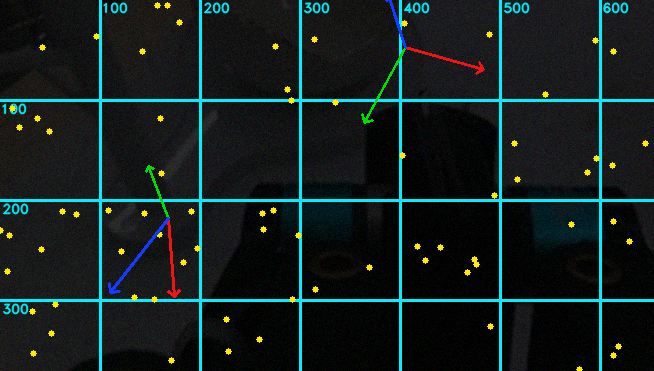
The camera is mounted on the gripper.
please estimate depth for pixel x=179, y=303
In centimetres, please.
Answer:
Pixel x=179, y=303 has a depth from the camera of 35.6 cm.
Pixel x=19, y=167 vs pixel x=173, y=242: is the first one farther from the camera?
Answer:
Yes
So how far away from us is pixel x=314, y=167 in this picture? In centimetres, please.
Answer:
The distance between the lens and pixel x=314, y=167 is 40.3 cm.
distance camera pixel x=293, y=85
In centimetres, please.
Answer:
From where the picture was taken, pixel x=293, y=85 is about 38.1 cm away.
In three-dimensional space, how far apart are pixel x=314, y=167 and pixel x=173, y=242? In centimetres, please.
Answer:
As the crow flies, pixel x=314, y=167 to pixel x=173, y=242 is 9.4 cm.
